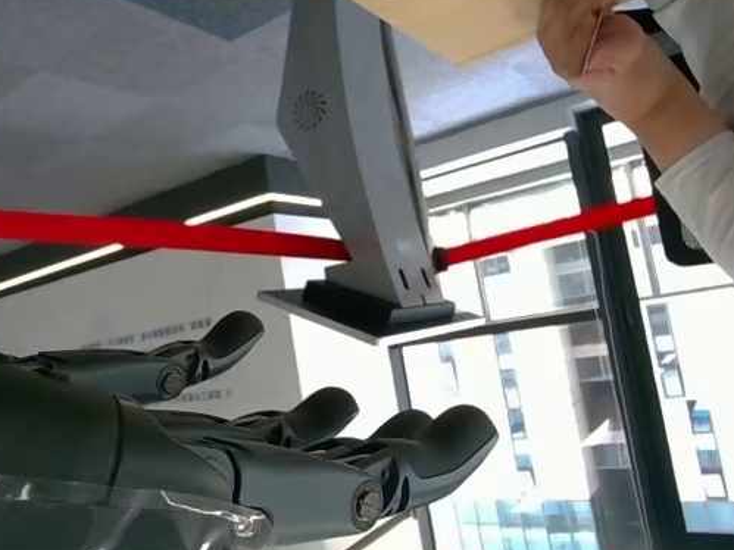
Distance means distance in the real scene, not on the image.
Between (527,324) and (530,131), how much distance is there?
1.139 metres

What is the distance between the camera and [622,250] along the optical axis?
346.0cm

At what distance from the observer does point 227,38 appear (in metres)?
2.092

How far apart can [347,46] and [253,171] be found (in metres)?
2.103

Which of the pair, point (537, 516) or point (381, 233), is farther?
point (537, 516)

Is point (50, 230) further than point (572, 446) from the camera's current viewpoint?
No

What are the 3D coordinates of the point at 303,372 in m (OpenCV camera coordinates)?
(-0.334, 0.508, 3.289)

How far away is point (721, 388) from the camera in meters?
3.294

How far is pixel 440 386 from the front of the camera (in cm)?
420.1

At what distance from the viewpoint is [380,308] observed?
1.301 metres

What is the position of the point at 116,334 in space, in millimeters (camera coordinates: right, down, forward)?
(-1594, 379, 3924)

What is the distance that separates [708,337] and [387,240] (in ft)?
8.560

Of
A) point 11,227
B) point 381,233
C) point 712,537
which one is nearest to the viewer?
point 11,227

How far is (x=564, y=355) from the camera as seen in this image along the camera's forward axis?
150.20 inches

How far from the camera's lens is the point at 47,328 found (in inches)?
169.12

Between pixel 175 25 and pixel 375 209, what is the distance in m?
1.061

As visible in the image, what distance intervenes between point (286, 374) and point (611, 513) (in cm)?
202.7

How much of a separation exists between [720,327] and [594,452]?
98.6 centimetres

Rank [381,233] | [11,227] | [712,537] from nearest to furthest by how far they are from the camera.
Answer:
1. [11,227]
2. [381,233]
3. [712,537]

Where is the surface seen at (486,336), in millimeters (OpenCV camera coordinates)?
(740, 383, 4057)

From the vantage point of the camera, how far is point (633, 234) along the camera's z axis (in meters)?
3.512

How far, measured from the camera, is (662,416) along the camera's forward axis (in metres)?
3.397

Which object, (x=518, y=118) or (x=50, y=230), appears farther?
(x=518, y=118)
